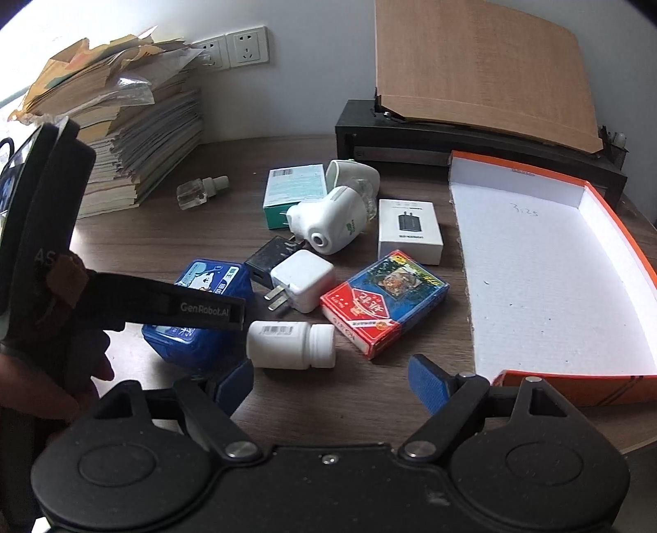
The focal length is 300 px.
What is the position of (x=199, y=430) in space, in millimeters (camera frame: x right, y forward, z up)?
(-31, 63, -34)

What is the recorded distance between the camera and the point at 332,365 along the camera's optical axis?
19.1cm

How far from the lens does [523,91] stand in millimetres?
328

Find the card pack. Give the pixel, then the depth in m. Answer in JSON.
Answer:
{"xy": [384, 301], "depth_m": 0.226}

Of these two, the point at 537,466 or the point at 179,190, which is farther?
the point at 179,190

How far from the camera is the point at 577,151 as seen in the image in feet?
1.081

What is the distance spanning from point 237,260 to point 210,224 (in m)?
0.090

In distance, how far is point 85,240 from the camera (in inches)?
14.59

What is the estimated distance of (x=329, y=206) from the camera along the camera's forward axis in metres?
0.265

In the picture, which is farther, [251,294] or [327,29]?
[327,29]

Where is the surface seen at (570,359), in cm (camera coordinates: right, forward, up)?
(19.6, 18.9, -5.9)

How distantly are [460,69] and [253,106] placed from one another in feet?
1.356

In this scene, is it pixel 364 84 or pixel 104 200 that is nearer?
pixel 104 200

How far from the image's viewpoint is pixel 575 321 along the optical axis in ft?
0.701

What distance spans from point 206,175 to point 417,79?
0.368 metres

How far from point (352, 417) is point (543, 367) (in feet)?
0.498

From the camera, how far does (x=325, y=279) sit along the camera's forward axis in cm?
23.9

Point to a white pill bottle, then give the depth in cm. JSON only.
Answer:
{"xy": [291, 344], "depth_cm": 18.9}

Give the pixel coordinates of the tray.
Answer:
(616, 229)

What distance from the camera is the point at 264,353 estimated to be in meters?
0.190

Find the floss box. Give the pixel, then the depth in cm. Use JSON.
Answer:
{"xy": [197, 344], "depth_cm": 18.7}
